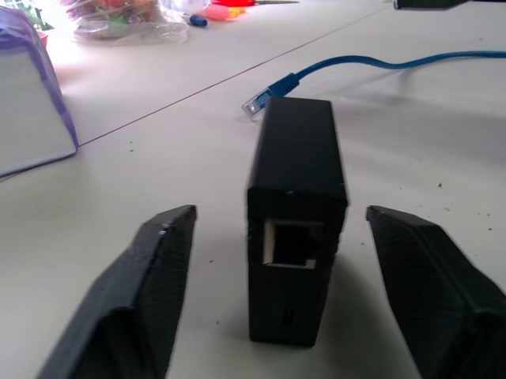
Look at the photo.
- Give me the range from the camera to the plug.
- 8 inches
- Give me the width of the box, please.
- 1 inch
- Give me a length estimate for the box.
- 3 inches
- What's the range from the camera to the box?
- 3 inches
